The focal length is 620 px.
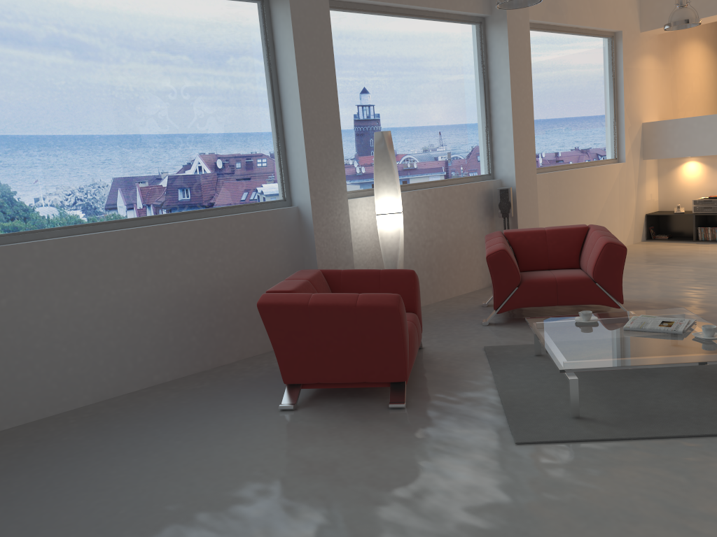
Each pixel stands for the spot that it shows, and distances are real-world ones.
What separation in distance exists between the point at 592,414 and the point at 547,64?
5.56 meters

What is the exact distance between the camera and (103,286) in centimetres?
443

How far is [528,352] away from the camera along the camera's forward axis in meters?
4.64

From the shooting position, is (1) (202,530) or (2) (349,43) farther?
(2) (349,43)

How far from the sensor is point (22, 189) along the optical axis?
4.18 metres

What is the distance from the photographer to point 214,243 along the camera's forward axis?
4951 millimetres

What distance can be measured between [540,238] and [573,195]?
2492 mm

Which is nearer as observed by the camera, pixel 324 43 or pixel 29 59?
pixel 29 59

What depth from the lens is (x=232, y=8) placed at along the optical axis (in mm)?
5054

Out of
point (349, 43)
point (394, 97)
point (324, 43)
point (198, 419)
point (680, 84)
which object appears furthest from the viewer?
point (680, 84)

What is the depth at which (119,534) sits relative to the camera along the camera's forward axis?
2.72 metres

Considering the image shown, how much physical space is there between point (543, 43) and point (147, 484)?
22.5ft

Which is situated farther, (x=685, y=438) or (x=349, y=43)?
(x=349, y=43)

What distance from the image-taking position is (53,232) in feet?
14.1

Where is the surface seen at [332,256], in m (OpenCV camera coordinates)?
(-0.23, -0.10, 5.44)

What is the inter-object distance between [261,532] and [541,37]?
6917 millimetres

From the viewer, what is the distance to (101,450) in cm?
362

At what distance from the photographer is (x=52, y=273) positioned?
4.22m

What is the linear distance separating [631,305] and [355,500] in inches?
155

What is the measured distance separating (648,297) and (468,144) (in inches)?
97.5

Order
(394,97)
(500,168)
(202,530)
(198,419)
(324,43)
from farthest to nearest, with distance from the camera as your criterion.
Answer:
(500,168)
(394,97)
(324,43)
(198,419)
(202,530)

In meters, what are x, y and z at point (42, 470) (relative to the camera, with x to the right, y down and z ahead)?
(-1.75, 1.12, 3.43)

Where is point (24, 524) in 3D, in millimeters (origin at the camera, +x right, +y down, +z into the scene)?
(-1546, 1189, 2876)
